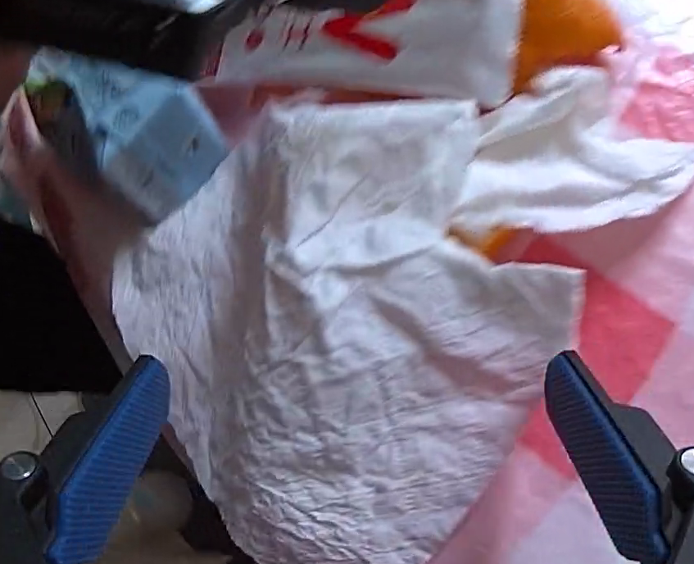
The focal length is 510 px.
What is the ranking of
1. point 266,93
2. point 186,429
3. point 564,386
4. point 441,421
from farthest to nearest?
1. point 266,93
2. point 186,429
3. point 441,421
4. point 564,386

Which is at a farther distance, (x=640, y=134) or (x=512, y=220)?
(x=640, y=134)

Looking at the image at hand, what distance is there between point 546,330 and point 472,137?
0.168 feet

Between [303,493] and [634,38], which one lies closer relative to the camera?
[303,493]

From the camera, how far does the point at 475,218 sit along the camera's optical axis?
0.422ft

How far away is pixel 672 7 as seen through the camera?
0.17m

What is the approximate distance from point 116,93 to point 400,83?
98 mm

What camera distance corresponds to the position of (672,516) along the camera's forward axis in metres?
0.06

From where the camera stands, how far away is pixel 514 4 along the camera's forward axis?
0.12 metres

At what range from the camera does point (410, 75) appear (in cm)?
13.5

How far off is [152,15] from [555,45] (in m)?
0.12

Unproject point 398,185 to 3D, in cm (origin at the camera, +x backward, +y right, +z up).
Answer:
(-12.3, 1.3, 2.4)

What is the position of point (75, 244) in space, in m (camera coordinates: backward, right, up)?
(-0.203, -0.122, 0.014)

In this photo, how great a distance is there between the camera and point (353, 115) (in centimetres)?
12.5

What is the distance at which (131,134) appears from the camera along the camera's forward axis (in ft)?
0.49

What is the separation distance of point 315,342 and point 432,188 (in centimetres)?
4.7

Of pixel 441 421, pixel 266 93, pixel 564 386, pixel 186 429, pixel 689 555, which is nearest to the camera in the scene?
pixel 689 555

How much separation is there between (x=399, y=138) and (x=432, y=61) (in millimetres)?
30

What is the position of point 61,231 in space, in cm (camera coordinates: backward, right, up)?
(-20.9, -13.4, 2.0)

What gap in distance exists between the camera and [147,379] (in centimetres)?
10.4

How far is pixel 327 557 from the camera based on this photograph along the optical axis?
120mm

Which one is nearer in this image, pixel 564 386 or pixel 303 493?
pixel 564 386

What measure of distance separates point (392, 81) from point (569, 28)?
2.50 inches
